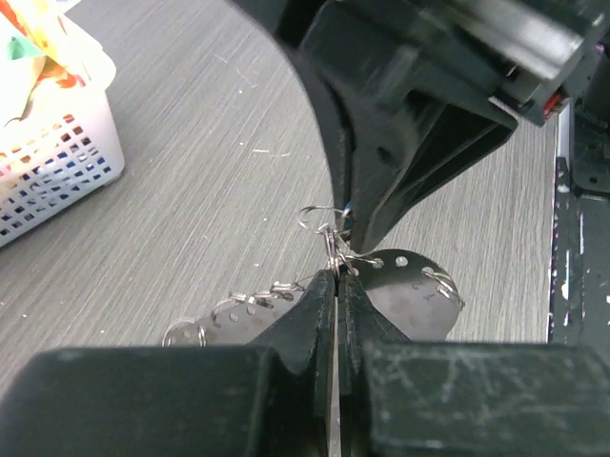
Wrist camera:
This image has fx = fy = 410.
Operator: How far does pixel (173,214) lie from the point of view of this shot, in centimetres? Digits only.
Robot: 37
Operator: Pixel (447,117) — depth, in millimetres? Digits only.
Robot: 130
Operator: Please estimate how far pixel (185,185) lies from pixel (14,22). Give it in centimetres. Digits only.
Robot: 19
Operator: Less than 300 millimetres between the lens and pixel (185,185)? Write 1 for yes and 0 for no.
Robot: 0
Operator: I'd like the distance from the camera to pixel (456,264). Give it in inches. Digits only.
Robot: 12
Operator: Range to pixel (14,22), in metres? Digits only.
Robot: 0.36
